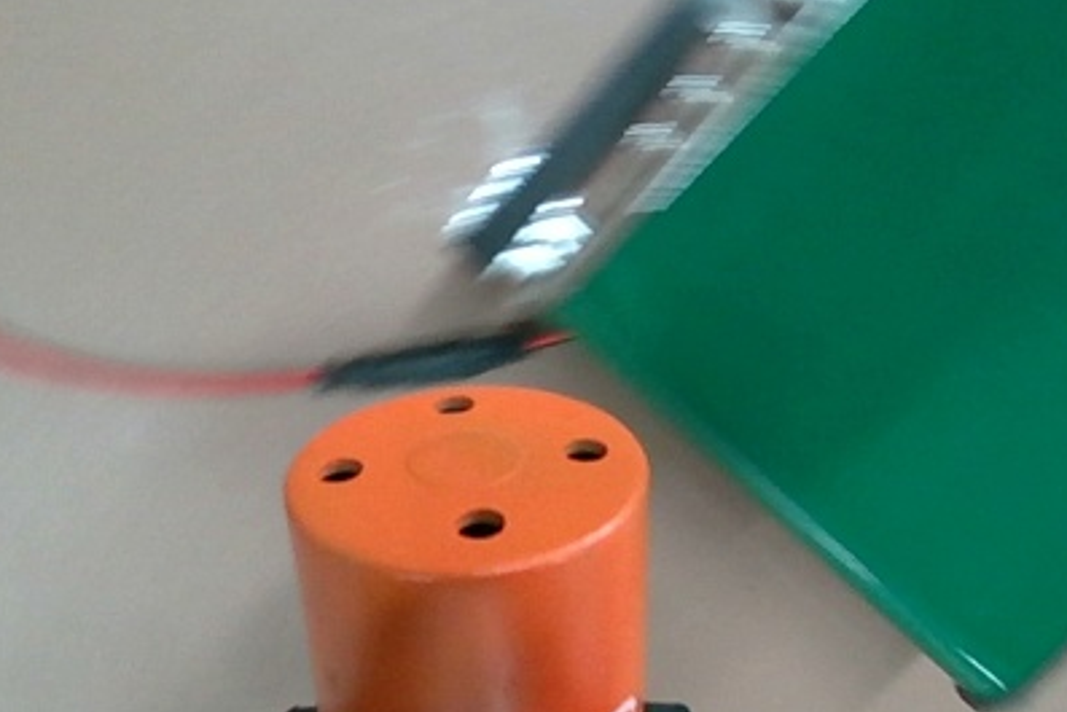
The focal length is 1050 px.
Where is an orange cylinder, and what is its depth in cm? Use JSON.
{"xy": [466, 519], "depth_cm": 12.0}
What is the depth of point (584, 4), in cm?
28.0
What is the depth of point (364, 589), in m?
0.115
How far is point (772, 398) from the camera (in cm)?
23.7
